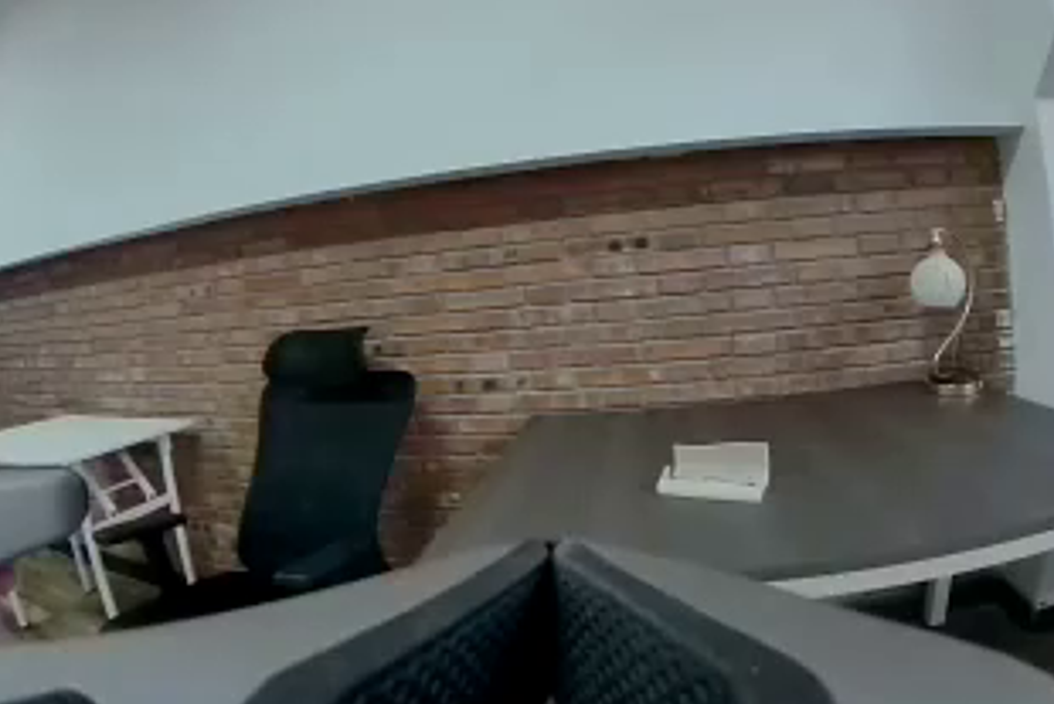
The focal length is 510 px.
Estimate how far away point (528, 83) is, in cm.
123.5
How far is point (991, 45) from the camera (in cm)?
104.8
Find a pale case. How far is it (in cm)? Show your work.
Pixel: (715, 467)
Edges: (661, 472), (770, 472)
Size in pixels = 770 - 661 = 109 px
True size ≈ 18.3 cm
Distance from the camera = focal length * true size / size in pixels = 510 * 18.3 / 109 = 85.6 cm
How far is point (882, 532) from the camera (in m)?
0.56
